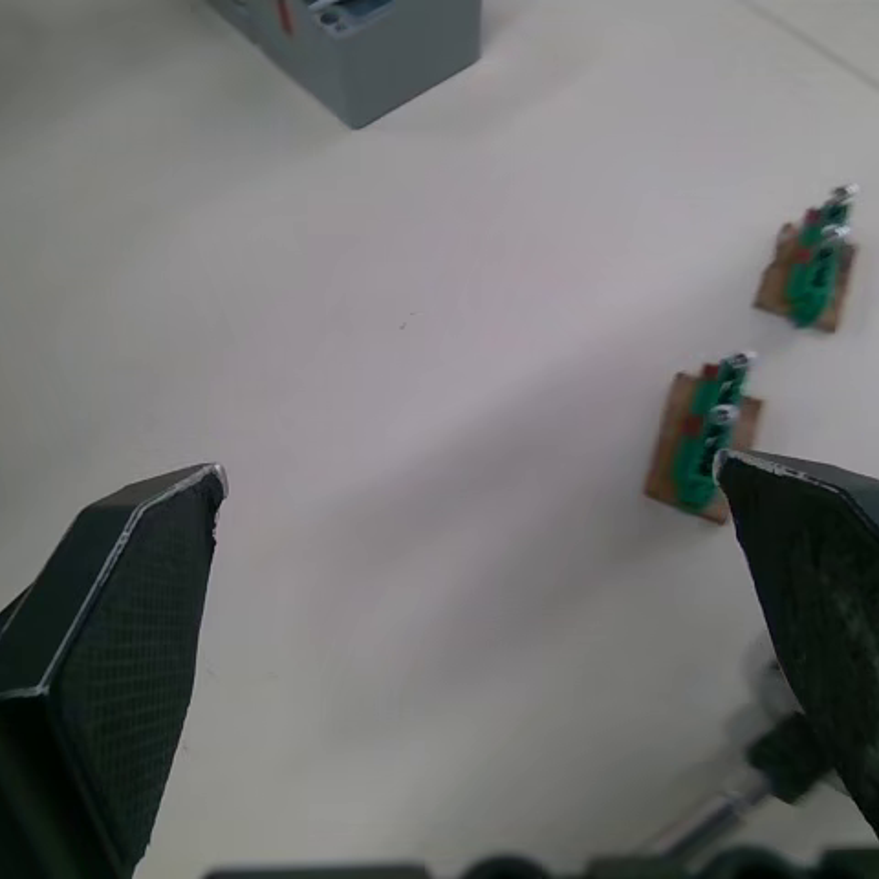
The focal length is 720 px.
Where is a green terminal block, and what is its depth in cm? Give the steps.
Location: (707, 431)
Endpoints: (685, 505), (729, 356)
Size in the image = sqrt((729 - 685)**2 + (505 - 356)**2) = 155 px
Actual size ~ 4.7 cm
Distance = focal length * actual size / size in the image = 720 * 4.7 / 155 = 21.8 cm
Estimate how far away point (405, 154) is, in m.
0.28
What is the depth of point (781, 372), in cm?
22.3
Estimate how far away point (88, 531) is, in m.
0.07
